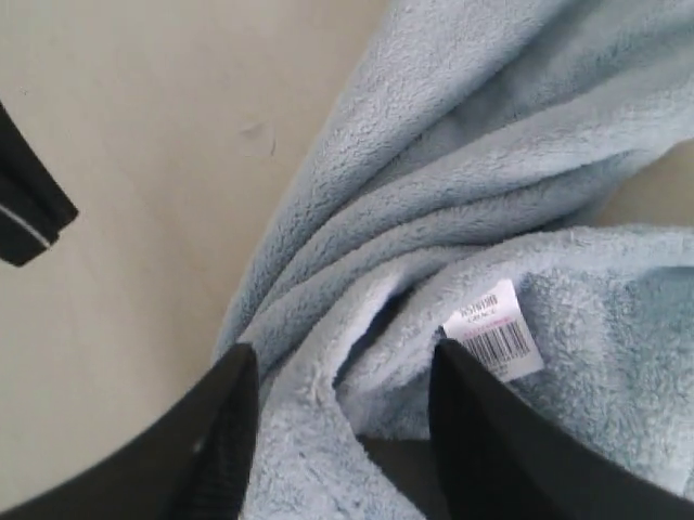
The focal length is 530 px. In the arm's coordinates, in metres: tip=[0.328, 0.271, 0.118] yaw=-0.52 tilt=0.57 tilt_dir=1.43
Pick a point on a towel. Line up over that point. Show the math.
Towel: pixel (461, 199)
Going straight down, the gripper lands at: (381, 364)
Gap right in the picture ~ 0.027 m
Gap up in the picture ~ 0.061 m
Picture right, in the arm's axes = (cos(yaw), sin(yaw)) = (cos(-0.52), sin(-0.52)) = (0.868, -0.497)
Picture up, in the arm's axes = (-sin(yaw), cos(yaw)) = (0.497, 0.868)
Move = gap right * picture right + gap up * picture up = 0.027 * (0.868, -0.497) + 0.061 * (0.497, 0.868) = (0.054, 0.040) m
Goal = tip + move = (0.328, 0.271) + (0.054, 0.040) = (0.382, 0.311) m
Distance to move = sqrt(0.054**2 + 0.040**2) = 0.067 m
Lined up already (within 0.02 m)? 0.067 >= 0.02, so no
